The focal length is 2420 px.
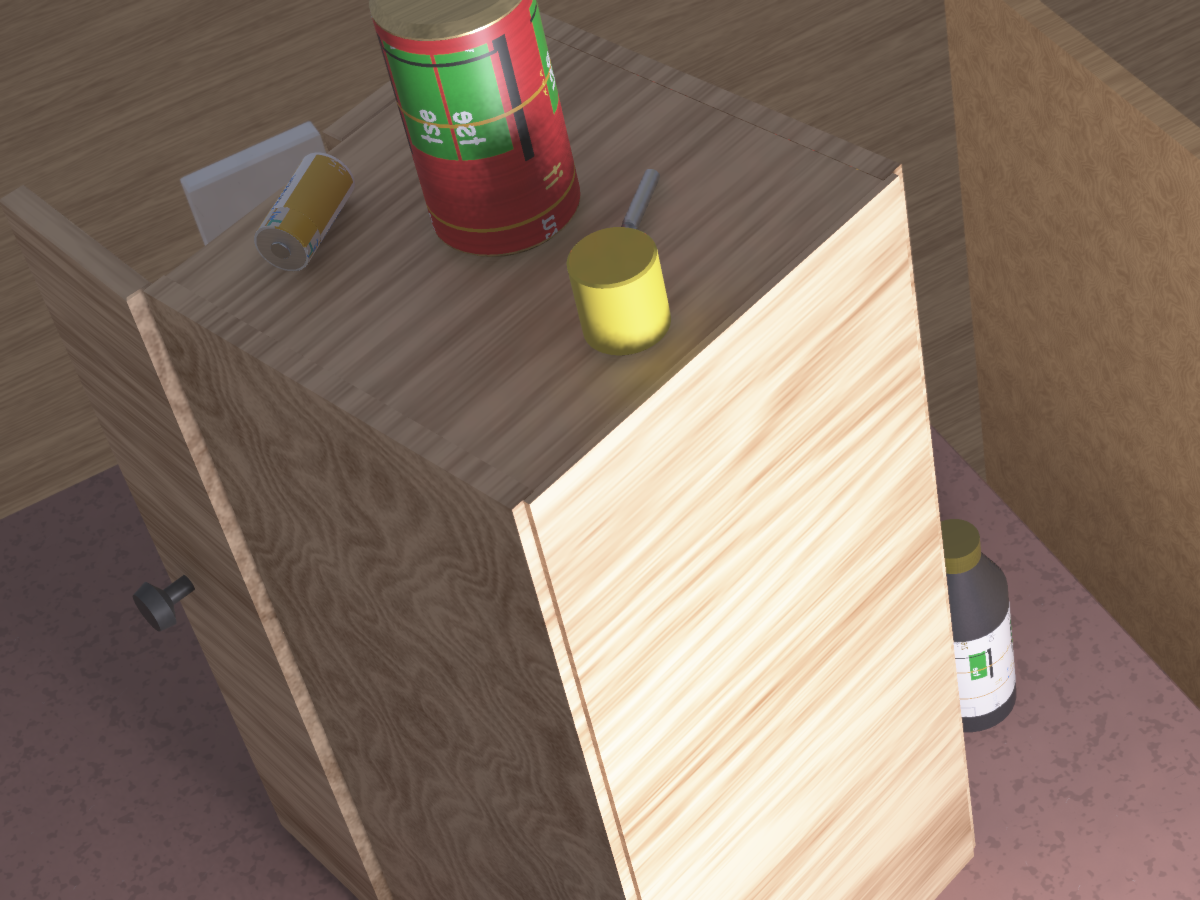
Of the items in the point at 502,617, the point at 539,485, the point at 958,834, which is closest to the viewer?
the point at 539,485

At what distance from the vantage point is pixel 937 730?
50.20 inches

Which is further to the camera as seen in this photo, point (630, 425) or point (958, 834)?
point (958, 834)

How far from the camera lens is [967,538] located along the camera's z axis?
53.41 inches

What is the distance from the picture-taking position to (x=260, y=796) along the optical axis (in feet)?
4.914

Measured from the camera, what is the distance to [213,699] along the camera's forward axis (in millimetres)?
1560

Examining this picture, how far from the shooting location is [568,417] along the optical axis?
37.70 inches

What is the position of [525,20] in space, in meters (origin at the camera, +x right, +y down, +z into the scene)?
(-0.030, -0.171, 0.964)

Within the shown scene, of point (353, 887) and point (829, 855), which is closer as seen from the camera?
point (829, 855)

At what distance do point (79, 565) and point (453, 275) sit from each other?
719 mm

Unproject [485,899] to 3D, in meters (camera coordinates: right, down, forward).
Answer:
(-0.060, 0.235, 1.267)

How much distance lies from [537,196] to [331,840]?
0.517 metres

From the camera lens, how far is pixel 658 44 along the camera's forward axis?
3.532 m

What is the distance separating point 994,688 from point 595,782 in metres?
0.431

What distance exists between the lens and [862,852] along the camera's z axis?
1.269m

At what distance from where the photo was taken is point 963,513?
1.560 meters

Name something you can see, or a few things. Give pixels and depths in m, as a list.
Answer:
- can [481,120]: 0.977 m

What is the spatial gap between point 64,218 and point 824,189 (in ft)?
1.144
